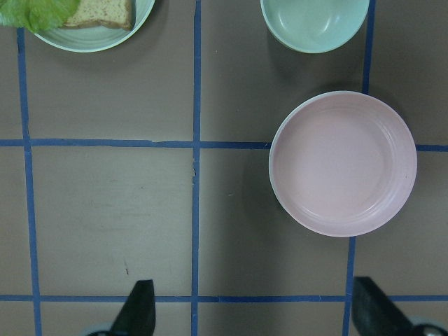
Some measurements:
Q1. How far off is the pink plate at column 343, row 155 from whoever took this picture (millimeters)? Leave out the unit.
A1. 475

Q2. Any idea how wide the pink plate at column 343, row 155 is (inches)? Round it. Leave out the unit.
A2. 8

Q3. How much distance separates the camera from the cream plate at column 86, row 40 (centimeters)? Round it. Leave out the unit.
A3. 44

